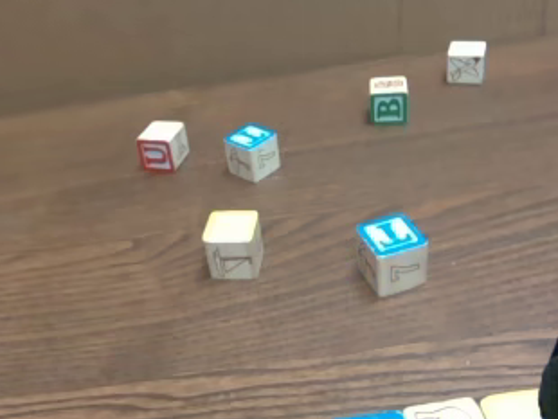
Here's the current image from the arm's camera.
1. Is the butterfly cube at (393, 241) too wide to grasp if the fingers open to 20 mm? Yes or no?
yes
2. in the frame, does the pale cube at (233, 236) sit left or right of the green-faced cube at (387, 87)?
left
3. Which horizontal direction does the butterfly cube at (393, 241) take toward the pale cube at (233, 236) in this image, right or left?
left
